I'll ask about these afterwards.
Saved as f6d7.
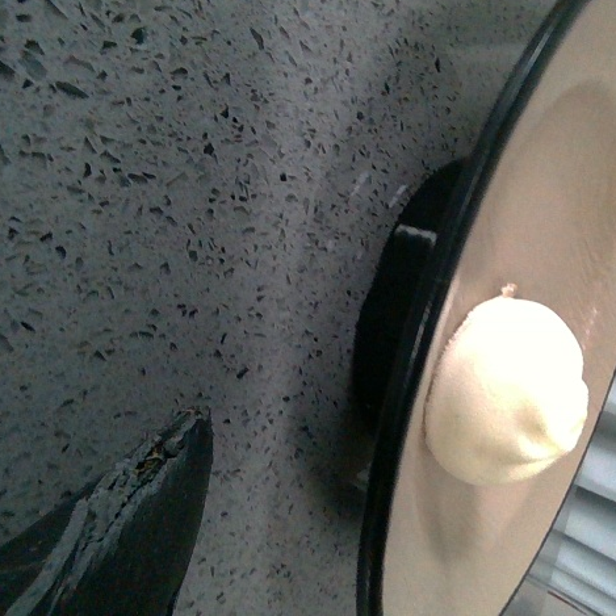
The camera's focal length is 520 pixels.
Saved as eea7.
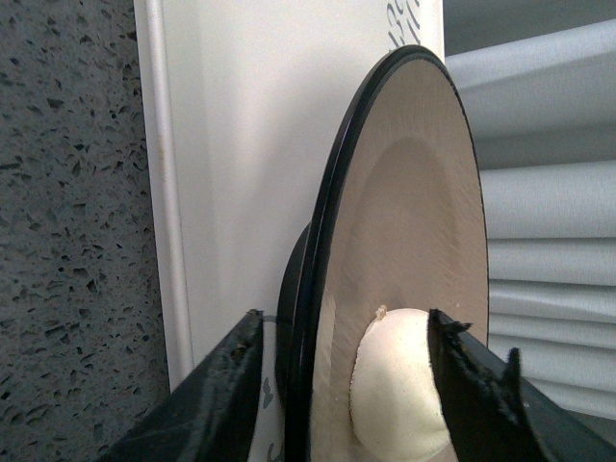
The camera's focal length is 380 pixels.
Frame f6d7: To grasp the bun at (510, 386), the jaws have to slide right.
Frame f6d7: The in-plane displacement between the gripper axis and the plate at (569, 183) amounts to 0.068 meters to the right and 0.010 meters up.
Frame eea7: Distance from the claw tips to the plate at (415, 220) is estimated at 0.115 meters.
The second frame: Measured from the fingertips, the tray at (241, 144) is 0.069 meters away.
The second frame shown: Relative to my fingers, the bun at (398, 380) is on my right.
